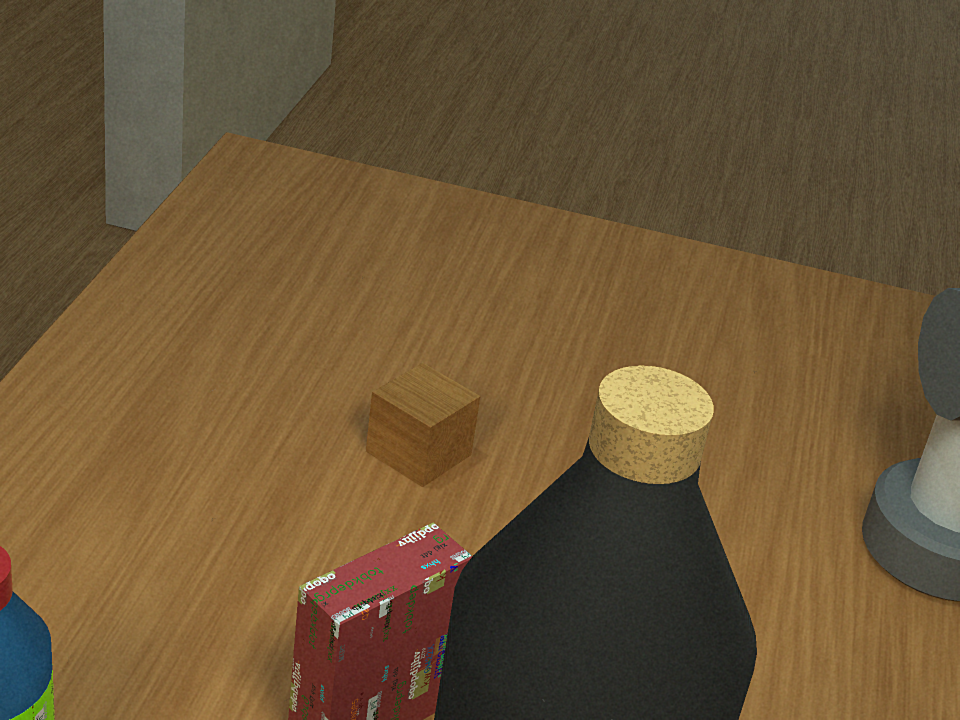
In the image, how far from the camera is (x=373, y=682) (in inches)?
26.50

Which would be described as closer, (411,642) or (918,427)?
(411,642)

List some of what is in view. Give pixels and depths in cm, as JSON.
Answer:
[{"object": "cube", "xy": [422, 424], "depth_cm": 83.6}]

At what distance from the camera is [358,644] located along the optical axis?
25.59 inches

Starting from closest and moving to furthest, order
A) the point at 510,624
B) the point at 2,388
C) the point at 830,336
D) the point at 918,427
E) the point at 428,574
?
1. the point at 510,624
2. the point at 428,574
3. the point at 2,388
4. the point at 918,427
5. the point at 830,336

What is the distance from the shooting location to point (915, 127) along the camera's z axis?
3379 mm

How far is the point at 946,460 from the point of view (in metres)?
0.812

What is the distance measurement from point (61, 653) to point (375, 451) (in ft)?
0.705

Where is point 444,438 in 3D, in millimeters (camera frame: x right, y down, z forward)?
(-19, 42, 850)

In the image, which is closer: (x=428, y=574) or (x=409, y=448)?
(x=428, y=574)

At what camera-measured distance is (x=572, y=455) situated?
0.896m

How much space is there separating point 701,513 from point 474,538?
0.415 meters

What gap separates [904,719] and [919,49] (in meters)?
3.242

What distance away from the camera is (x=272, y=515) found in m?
0.822

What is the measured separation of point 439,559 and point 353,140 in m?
2.396

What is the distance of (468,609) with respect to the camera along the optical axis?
43.9cm

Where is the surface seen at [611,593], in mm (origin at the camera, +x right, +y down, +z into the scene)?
(34, 61, 411)

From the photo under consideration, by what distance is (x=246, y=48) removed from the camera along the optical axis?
2.715m
